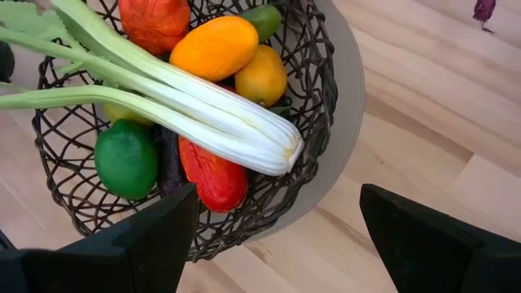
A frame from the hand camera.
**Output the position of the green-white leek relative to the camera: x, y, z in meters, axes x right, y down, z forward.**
(-0.065, -0.048, 0.245)

